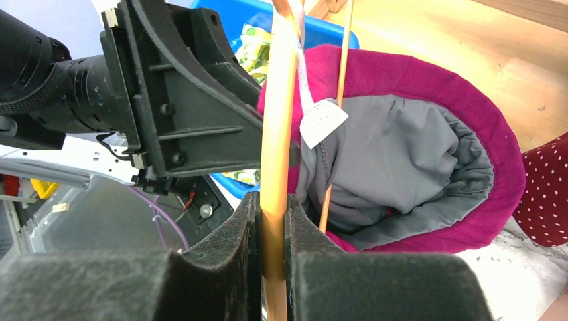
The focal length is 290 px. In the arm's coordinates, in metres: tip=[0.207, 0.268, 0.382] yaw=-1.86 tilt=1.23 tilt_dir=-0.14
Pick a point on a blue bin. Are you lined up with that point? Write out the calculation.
Blue bin: at (321, 30)
Where the gripper would land if it went straight down: (371, 241)
Offset right in the picture ~ -0.028 m
Offset up in the picture ~ 0.320 m
Picture right, in the arm's axes = (cos(yaw), sin(yaw)) = (cos(-1.86), sin(-1.86)) = (-0.285, -0.958)
Picture up, in the arm's axes = (-sin(yaw), cos(yaw)) = (0.958, -0.285)
Move = offset right * picture right + offset up * picture up = -0.028 * (-0.285, -0.958) + 0.320 * (0.958, -0.285) = (0.315, -0.064) m
New position = tip + move = (0.207, 0.268) + (0.315, -0.064) = (0.522, 0.204) m
Length of the move = sqrt(0.315**2 + (-0.064)**2) = 0.321 m
Lined up (within 0.02 m)? 0.321 >= 0.02, so no
